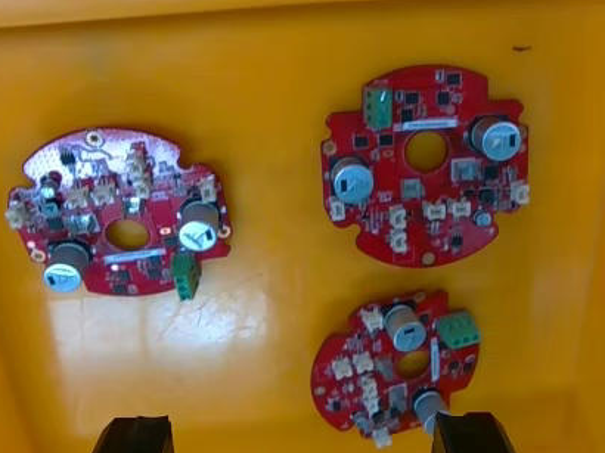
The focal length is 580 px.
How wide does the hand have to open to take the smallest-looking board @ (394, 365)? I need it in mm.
Something like 91 millimetres.
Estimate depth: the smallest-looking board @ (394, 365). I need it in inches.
It's roughly 11.6 inches from the lens.
